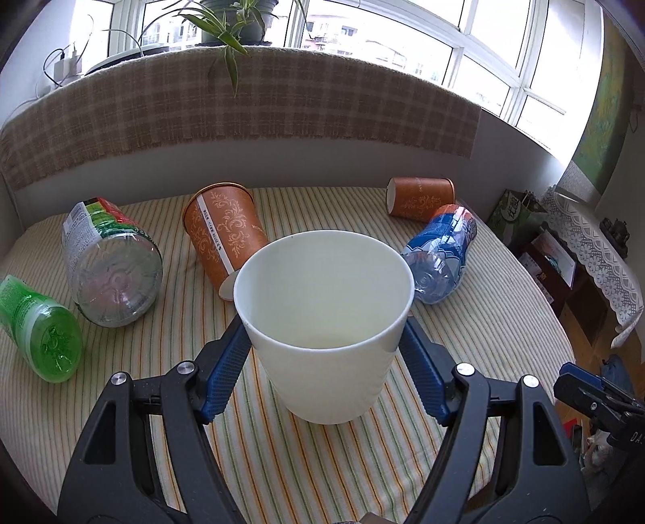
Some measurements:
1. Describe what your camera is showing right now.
A black gripper with blue pads is at a white cup above a striped surface, with paper cups and plastic bottles lying around it and windows behind.
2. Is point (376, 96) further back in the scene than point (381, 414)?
yep
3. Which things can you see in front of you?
A white cup, two brownish-orange paper cups, three plastic bottles, a striped cloth, a plaid cloth, a plant and windows.
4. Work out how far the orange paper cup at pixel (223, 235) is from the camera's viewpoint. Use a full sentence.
In this image, the depth of the orange paper cup at pixel (223, 235) is roughly 6.7 inches.
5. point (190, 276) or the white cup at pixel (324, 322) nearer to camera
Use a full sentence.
Comparing point (190, 276) and the white cup at pixel (324, 322), the smaller distance from the camera belongs to the white cup at pixel (324, 322).
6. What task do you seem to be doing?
Picking up or placing a cup.
